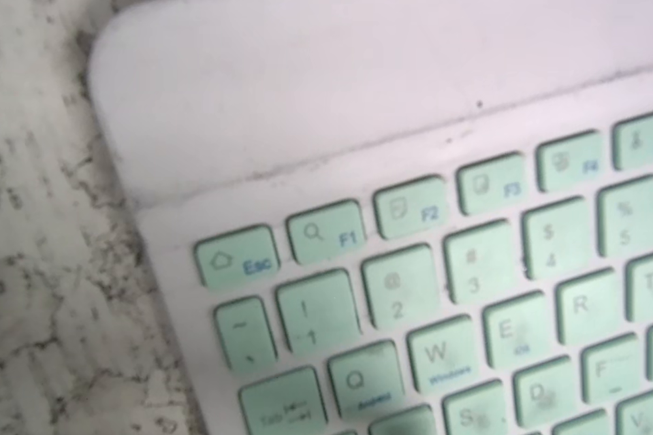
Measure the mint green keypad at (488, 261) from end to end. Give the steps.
Actual span: about 1.4 cm
Edge pixels: (447, 272), (519, 254)
Apparent span = sqrt((519 - 447)^2 + (272 - 254)^2) = 74 px
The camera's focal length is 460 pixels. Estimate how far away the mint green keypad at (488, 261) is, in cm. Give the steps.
Distance from the camera = focal length * actual span / apparent span = 460 * 1.4 / 74 = 8.7 cm
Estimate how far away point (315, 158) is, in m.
0.08
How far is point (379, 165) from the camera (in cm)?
7.8
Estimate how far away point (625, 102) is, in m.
0.09
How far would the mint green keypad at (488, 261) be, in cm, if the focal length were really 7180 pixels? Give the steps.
Distance from the camera = focal length * actual span / apparent span = 7180 * 1.4 / 74 = 135.8 cm
